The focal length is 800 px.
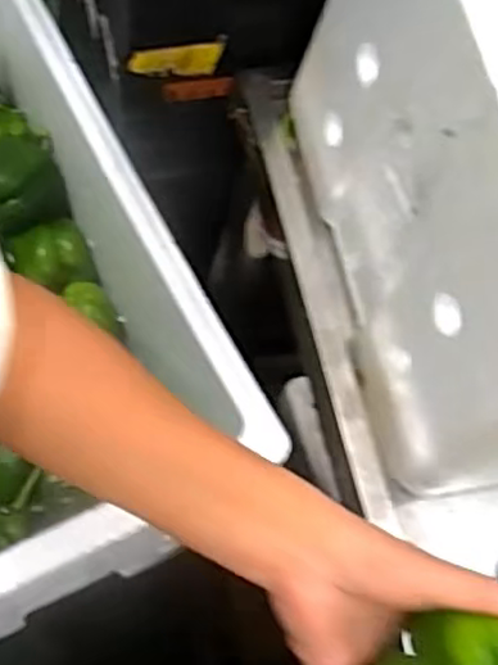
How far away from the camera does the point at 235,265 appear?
0.906 metres

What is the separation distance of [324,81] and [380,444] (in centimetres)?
27.3

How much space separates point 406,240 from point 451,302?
75mm

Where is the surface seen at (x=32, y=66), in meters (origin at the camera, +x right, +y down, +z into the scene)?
(-0.199, -0.243, 0.730)

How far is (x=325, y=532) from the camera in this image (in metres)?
0.376

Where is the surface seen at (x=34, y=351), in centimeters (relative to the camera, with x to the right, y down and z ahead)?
(-10.0, 0.9, 36.3)

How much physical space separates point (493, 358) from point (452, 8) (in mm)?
187

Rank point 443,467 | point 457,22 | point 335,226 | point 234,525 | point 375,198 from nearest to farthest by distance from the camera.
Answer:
point 234,525 < point 457,22 < point 443,467 < point 375,198 < point 335,226

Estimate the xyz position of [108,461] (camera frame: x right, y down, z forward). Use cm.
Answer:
(-6.6, 6.1, 37.0)

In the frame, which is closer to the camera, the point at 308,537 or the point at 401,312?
the point at 308,537

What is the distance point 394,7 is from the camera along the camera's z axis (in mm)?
525

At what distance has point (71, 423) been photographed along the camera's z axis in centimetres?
36.5

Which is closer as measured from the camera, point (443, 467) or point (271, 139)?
point (443, 467)

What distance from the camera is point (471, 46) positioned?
444mm

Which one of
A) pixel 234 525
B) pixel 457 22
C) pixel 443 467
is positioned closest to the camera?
pixel 234 525

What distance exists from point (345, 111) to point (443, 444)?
250 millimetres

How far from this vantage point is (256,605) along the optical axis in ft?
4.177

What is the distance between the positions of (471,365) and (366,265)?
157mm

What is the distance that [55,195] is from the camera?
2.542ft

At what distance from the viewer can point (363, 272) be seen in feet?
2.043

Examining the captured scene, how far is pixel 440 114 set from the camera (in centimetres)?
48.4

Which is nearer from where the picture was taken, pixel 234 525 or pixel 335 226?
pixel 234 525

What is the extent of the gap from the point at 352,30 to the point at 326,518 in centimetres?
35.0
